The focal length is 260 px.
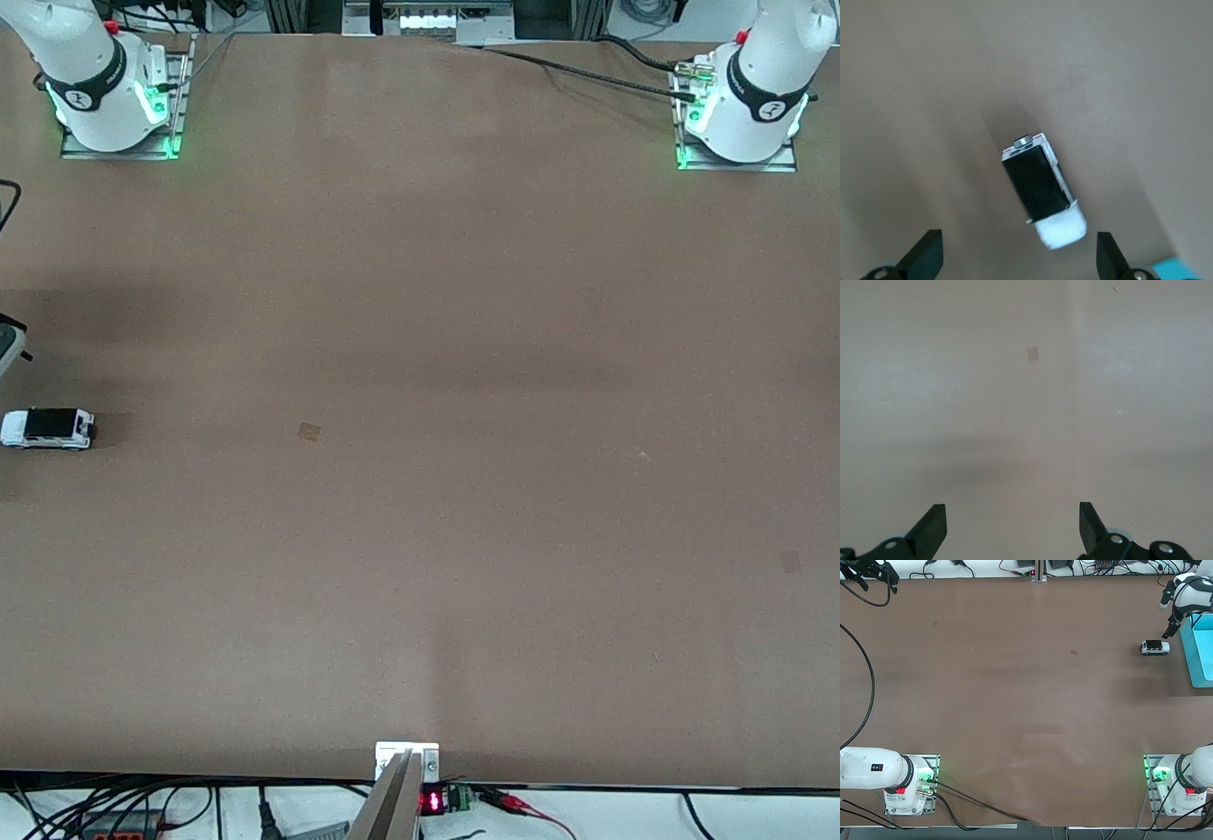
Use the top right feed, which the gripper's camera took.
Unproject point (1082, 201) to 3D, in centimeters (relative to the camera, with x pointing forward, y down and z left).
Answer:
(30.7, 7.3, -6.6)

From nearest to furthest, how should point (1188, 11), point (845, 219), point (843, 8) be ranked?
point (1188, 11) → point (843, 8) → point (845, 219)

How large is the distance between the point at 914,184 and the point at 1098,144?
8.86 inches

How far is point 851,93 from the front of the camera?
31.7 centimetres

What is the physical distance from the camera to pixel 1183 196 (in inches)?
11.63

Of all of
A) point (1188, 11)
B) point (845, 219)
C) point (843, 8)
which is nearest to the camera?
point (1188, 11)

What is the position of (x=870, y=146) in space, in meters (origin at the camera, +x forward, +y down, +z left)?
(0.323, 0.008, 0.187)

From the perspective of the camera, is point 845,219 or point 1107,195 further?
point 845,219

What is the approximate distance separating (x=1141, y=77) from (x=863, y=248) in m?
0.398

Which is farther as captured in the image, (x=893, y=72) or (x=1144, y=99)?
(x=893, y=72)

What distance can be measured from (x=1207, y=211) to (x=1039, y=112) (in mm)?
229

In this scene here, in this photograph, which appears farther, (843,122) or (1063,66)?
(843,122)

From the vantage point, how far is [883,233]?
33.5 centimetres

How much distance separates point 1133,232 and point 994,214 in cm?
16.8

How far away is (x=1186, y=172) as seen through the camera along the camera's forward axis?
29.2 cm

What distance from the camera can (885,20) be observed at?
303mm

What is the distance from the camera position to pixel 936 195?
0.322 m

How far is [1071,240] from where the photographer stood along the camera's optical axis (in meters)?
0.298

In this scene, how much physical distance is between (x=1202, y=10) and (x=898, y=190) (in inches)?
15.84

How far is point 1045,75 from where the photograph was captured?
0.294 metres

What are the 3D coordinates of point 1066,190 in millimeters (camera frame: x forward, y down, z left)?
(277, 54, -43)

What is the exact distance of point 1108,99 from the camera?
29.0 centimetres

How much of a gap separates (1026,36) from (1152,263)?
1.005 ft
